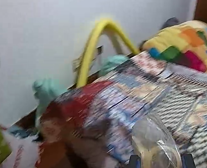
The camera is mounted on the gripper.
Question: distance pixel (103, 146) and the white plastic bag at (19, 157)
Tell me briefly.
Answer: Roughly 22.4 in.

Question: depth of the white plastic bag at (19, 157)
Tell me briefly.
Answer: About 33.8 in.

Question: So how far is pixel (172, 93) from pixel (77, 86)? Tell me briefly.
Answer: Somewhere around 35.1 in.

